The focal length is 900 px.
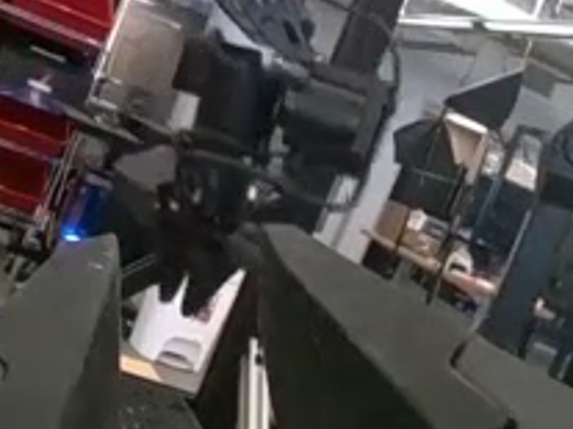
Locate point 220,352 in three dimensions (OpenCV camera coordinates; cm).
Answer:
(-6.5, 12.7, 85.0)

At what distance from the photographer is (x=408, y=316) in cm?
8.3

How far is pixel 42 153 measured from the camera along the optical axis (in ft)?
14.214

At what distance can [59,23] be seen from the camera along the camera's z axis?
4.358m

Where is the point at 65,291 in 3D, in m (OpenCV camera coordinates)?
(-0.021, 0.007, 0.084)

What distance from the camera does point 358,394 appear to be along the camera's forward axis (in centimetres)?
7.8

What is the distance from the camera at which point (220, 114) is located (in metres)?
0.667

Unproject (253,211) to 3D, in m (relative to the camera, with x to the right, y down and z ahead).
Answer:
(-0.027, -0.003, 0.674)

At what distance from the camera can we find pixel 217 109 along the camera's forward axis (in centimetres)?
66.9

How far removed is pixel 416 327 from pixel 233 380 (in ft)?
2.557

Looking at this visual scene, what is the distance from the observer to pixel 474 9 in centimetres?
486.8

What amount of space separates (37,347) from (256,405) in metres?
0.767

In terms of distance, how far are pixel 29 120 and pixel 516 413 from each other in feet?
14.624

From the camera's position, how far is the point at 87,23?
174.26 inches

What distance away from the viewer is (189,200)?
26.21 inches
